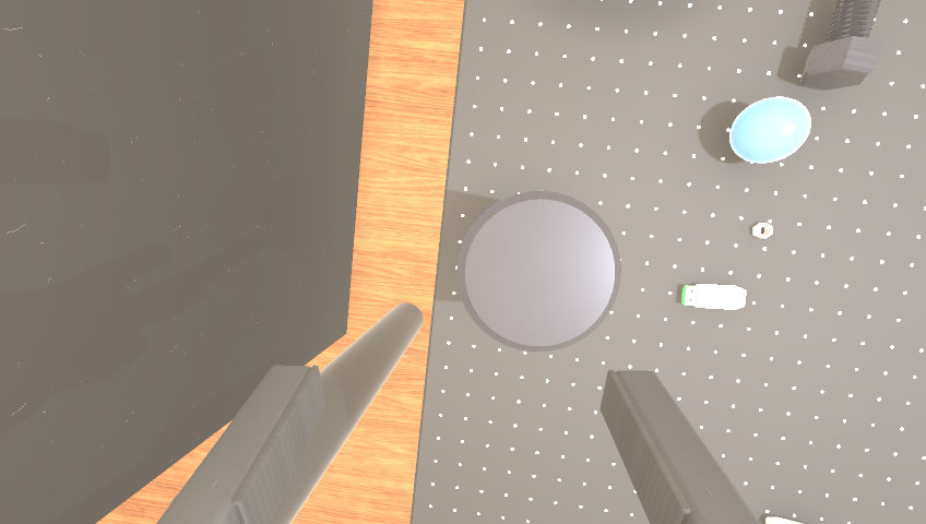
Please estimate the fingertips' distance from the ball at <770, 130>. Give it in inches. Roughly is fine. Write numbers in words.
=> ten inches
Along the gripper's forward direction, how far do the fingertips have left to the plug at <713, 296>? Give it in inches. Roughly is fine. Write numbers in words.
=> six inches
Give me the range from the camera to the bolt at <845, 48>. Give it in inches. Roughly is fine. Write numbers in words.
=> nine inches
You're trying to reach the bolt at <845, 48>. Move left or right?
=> right
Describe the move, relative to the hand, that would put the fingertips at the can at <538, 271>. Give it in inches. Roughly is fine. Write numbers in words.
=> one inch to the right, zero inches up, three inches forward
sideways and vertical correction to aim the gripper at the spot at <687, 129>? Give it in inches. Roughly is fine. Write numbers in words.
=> six inches to the right, two inches up
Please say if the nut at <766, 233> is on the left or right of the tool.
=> right
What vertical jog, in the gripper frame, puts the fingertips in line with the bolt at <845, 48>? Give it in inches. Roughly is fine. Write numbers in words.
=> four inches up
